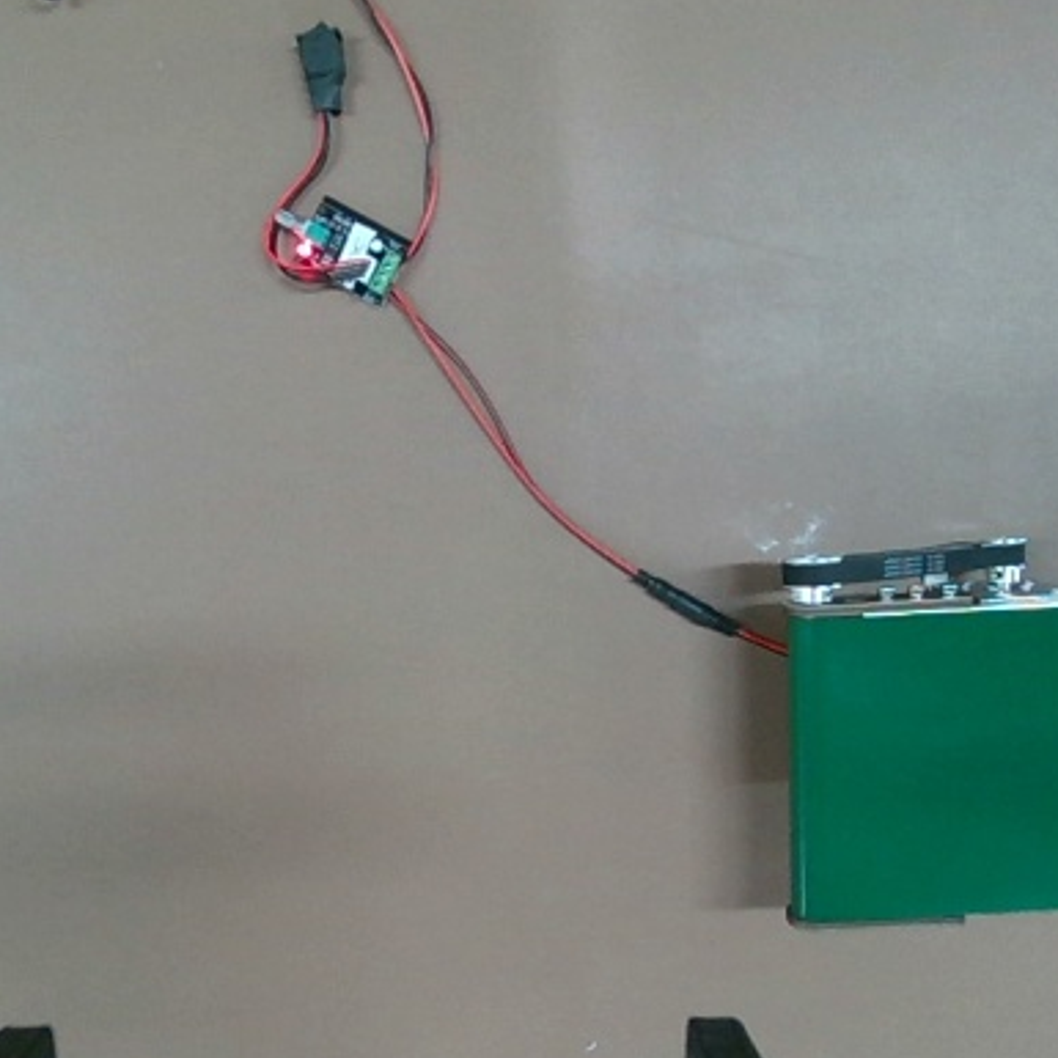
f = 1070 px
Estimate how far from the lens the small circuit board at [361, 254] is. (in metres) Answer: 0.520 metres.
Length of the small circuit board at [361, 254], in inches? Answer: Maybe 2.1 inches.
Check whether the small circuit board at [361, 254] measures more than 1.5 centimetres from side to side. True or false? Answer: True.
